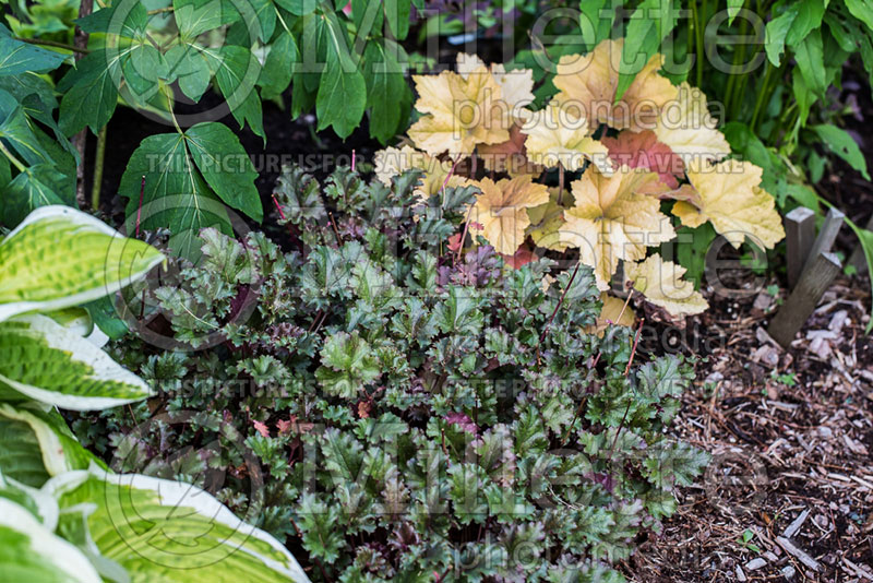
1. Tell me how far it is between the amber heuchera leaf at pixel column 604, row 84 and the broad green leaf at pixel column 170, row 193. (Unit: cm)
The distance of the amber heuchera leaf at pixel column 604, row 84 from the broad green leaf at pixel column 170, row 193 is about 42.7 cm.
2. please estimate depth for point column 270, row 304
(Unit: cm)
In camera coordinates, point column 270, row 304 has a depth of 86.7 cm.
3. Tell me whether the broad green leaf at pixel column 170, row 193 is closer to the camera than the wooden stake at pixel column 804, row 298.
yes
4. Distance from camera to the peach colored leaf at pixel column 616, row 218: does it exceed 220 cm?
no
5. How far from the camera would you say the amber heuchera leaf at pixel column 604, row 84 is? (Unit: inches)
In this image, the depth of the amber heuchera leaf at pixel column 604, row 84 is roughly 43.0 in.
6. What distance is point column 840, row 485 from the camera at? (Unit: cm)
Point column 840, row 485 sits 99.5 cm from the camera.
